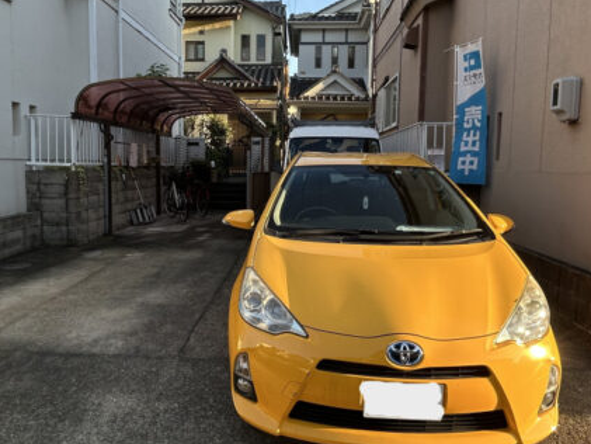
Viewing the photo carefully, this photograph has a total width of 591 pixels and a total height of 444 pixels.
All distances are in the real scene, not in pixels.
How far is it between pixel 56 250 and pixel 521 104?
260 inches

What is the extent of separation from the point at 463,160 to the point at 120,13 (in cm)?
813

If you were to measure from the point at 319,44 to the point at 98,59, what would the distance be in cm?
1692

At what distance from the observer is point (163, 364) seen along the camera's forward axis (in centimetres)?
329

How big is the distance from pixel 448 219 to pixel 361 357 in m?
1.34

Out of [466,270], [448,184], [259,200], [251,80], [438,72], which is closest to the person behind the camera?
[466,270]

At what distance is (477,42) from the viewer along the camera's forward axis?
6.23 meters

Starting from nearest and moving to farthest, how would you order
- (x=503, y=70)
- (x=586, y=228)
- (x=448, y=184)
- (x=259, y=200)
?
(x=448, y=184)
(x=586, y=228)
(x=503, y=70)
(x=259, y=200)

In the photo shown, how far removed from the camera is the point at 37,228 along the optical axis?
720 centimetres

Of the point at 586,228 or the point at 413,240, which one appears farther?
the point at 586,228

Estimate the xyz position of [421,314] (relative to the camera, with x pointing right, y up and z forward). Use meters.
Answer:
(0.54, -0.39, 2.11)

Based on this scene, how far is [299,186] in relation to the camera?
10.7 ft

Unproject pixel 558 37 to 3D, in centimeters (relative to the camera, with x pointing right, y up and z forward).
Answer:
(254, 181, 474)

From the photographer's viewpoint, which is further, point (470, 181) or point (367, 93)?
point (367, 93)

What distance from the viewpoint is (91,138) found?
809cm

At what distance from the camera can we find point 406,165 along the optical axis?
3505 millimetres

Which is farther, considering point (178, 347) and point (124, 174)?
point (124, 174)

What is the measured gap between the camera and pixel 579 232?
4.29 m

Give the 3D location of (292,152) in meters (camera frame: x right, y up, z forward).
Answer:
(-0.07, 1.25, 8.44)

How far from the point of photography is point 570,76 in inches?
174

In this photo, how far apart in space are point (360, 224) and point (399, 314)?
89 cm

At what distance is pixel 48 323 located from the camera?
4.04 m

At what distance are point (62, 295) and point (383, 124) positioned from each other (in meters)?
11.0
